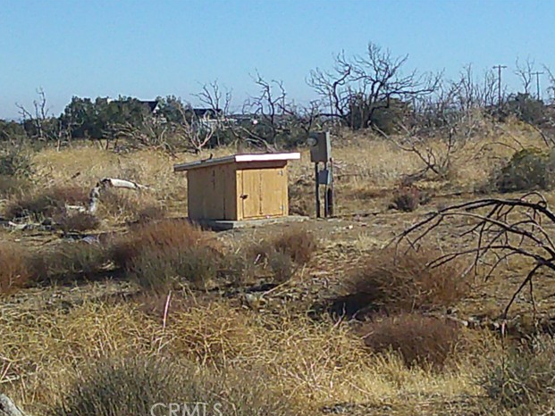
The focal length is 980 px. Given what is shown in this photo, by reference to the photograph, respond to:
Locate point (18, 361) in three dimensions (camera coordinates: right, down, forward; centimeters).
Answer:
(-248, 146, 933)

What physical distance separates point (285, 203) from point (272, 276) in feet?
18.9

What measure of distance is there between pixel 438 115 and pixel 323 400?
121 ft

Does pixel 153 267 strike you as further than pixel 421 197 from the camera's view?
No

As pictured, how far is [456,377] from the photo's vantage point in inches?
365

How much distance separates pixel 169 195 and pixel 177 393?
75.2 feet

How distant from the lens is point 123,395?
5.04 meters

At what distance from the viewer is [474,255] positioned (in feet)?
48.7

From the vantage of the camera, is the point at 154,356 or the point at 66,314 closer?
the point at 154,356

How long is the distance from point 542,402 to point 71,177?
2555 centimetres

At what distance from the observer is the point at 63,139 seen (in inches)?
2088

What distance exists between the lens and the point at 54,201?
2409cm

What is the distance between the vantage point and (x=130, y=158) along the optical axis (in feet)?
118

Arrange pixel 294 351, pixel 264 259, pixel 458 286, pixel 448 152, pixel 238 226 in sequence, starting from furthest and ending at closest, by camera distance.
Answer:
1. pixel 448 152
2. pixel 238 226
3. pixel 264 259
4. pixel 458 286
5. pixel 294 351

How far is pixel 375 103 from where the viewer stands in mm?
51003

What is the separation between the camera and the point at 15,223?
895 inches

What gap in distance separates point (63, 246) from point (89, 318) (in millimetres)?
6756

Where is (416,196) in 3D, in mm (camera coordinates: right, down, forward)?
(3241, -260, 22699)

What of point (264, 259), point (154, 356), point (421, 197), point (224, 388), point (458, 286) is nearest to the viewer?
point (224, 388)

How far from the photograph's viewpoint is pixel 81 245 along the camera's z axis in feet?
55.3

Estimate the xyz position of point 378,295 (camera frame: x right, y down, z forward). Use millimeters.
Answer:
(1381, 1204, 13347)

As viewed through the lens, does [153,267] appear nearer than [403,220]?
Yes

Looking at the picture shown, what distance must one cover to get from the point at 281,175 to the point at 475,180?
341 inches
